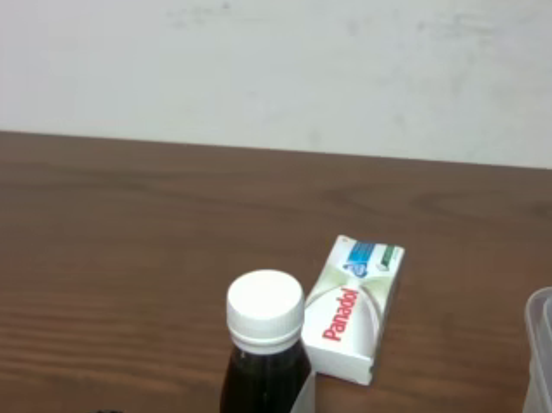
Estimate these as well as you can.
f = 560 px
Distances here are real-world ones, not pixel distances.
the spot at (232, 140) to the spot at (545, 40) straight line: 13.4 inches
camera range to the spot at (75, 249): 18.4 inches
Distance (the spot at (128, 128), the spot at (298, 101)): 7.5 inches
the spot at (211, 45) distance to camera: 23.2 inches
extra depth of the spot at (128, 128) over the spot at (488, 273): 9.3 inches
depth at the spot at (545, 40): 20.4 inches
